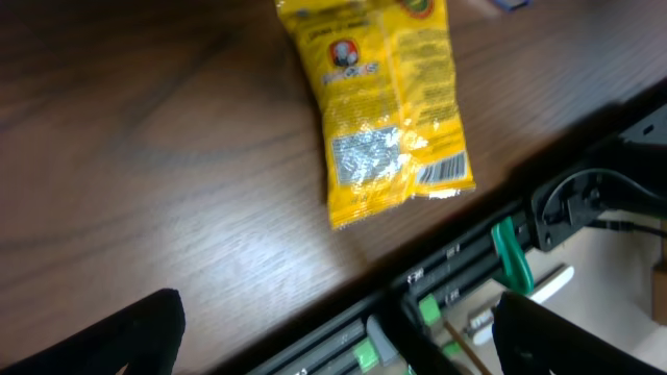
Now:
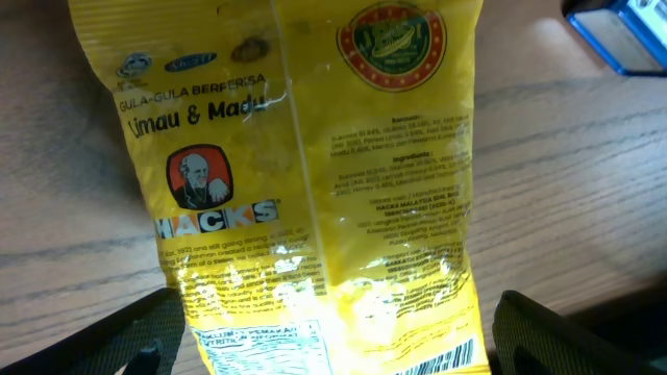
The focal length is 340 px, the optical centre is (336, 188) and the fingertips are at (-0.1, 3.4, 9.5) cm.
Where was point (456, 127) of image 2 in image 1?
[445, 32]
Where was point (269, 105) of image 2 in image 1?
[371, 22]
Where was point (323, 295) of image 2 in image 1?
[398, 109]
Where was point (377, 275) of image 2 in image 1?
[421, 99]
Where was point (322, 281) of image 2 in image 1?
[397, 102]
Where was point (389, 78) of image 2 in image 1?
[416, 13]
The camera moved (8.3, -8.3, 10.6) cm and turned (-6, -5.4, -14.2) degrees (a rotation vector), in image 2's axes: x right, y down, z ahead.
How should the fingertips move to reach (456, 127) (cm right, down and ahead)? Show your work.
Match in image 1: (445, 32)
Lens distortion: small
Corrected for the turn = (445, 32) rotated by (6, 5.4, 14.2) degrees = (532, 19)
Disparity in y = 19 - 127 = -108 px
Pixels from centre = 19 - 188 = -169 px
Depth = (focal length * move down - pixels from centre * move ahead) / disparity = (340 * (-8.3) - (-169) * 10.6) / (-108) = (-2822 - (-1791.4)) / (-108) = -1030.6 / (-108) = 9.5 cm
Right of the camera = (x - centre x) * depth / focal length = (456 - 336) * 9.5 / 340 = 3.4 cm
Down from the camera = (y - centre y) * depth / focal length = (127 - 188) * 9.5 / 340 = -1.7 cm
Offset = (right, down, depth) - fingertips = (3.4, -1.7, 9.5) - (-0.1, 3.4, 9.5) = (3.5, -5.1, 0.0) cm
Would the fingertips close on that exact spot? no
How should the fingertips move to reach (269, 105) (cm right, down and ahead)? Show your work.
Match in image 1: (371, 22)
Lens distortion: small
Corrected for the turn = (371, 22) rotated by (6, 5.4, 14.2) degrees = (454, -9)
Disparity in x = 454 - 269 = 185 px
Pixels from centre = 454 - 336 = 118 px
Depth = (focal length * move right - pixels from centre * move ahead) / disparity = (340 * 8.3 - 118 * 10.6) / 185 = (2822 - 1250.8) / 185 = 1571.2 / 185 = 8.5 cm
Right of the camera = (x - centre x) * depth / focal length = (269 - 336) * 8.5 / 340 = -1.7 cm
Down from the camera = (y - centre y) * depth / focal length = (105 - 188) * 8.5 / 340 = -2.1 cm
Offset = (right, down, depth) - fingertips = (-1.7, -2.1, 8.5) - (-0.1, 3.4, 9.5) = (-1.6, -5.5, -1.0) cm
Would the fingertips close on that exact spot? no
